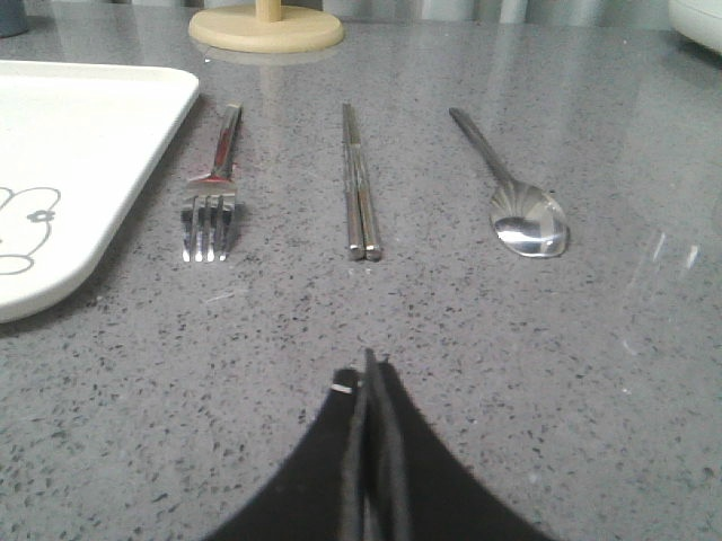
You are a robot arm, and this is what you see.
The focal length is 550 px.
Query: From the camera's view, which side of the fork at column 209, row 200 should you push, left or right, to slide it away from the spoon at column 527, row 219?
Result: right
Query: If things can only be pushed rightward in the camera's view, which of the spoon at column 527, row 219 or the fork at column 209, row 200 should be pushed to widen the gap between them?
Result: the spoon
